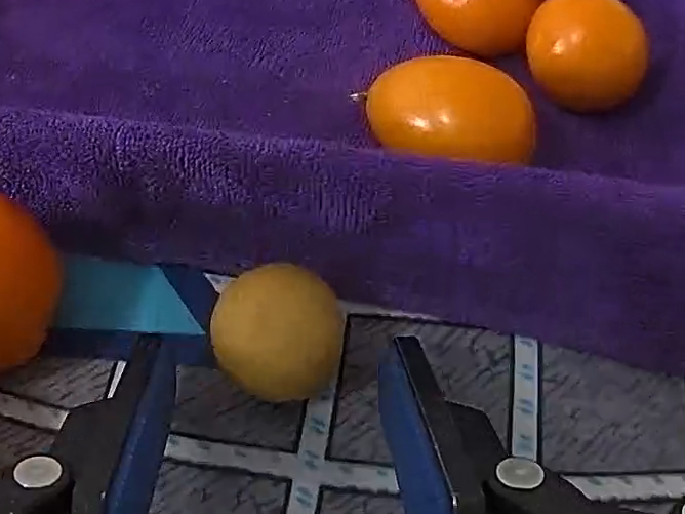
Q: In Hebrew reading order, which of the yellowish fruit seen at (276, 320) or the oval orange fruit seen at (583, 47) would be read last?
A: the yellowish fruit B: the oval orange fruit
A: A
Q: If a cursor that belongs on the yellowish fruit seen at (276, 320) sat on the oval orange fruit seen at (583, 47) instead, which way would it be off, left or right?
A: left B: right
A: B
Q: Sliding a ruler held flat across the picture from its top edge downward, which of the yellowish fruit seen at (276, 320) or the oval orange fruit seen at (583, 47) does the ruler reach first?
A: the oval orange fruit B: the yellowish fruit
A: A
